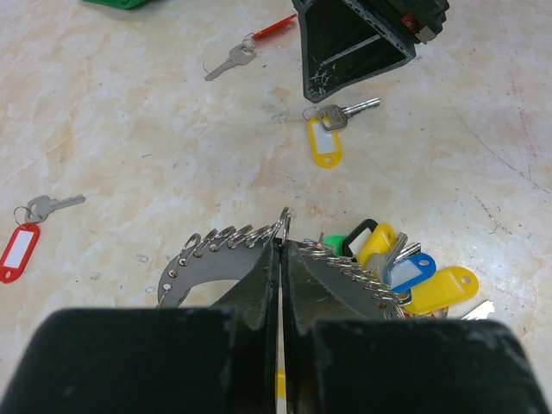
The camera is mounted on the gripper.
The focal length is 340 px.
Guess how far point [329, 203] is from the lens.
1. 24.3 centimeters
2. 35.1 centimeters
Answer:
1. 24.3 centimeters
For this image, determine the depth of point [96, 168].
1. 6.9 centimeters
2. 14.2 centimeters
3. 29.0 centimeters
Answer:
3. 29.0 centimeters
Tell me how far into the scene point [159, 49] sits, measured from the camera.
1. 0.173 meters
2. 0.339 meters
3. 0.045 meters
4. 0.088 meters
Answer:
2. 0.339 meters
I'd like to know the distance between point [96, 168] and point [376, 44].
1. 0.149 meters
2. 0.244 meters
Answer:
2. 0.244 meters
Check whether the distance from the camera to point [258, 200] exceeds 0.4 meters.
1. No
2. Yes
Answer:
1. No
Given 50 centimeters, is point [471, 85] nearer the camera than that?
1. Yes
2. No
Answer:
1. Yes
